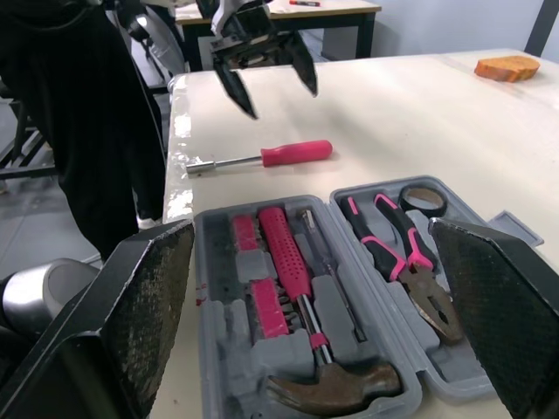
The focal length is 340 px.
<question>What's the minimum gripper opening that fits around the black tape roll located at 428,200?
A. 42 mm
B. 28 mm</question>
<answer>A.</answer>
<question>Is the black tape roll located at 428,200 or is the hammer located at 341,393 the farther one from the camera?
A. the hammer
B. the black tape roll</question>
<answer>B.</answer>
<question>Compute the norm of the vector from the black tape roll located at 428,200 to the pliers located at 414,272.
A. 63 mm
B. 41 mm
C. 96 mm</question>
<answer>C.</answer>
